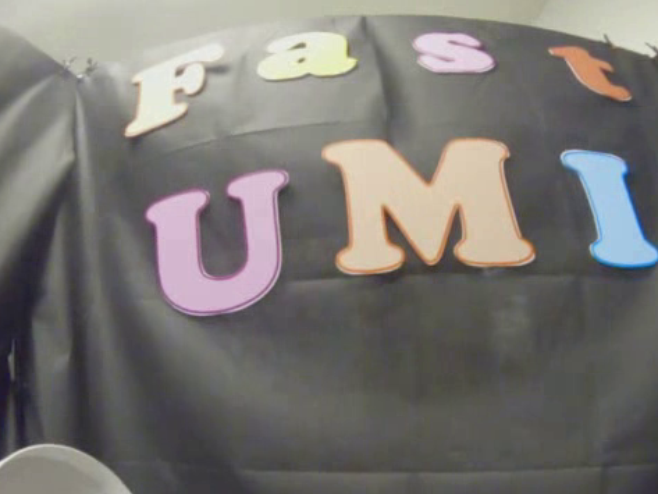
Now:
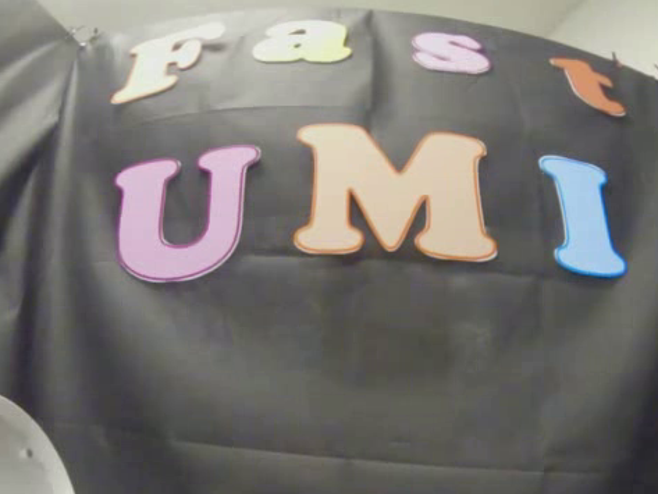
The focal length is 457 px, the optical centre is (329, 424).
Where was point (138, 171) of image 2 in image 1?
[167, 205]
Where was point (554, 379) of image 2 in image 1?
[604, 375]
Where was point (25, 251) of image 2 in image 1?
[67, 295]
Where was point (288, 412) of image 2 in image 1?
[351, 431]
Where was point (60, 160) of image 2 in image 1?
[85, 200]
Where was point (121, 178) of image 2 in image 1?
[151, 214]
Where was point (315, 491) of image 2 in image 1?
out of view
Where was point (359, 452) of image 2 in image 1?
[424, 465]
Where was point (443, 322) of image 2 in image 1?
[490, 330]
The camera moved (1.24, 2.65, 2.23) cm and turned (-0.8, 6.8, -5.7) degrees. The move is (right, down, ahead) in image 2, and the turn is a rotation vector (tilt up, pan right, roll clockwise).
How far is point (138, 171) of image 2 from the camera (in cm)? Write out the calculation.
Match in image 1: (167, 205)
Lens distortion: too large to triangulate
Depth by eye ≈ 78.7 cm
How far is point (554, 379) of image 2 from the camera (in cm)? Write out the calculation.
Match in image 1: (604, 375)
Lens distortion: too large to triangulate
Depth by eye ≈ 74.3 cm
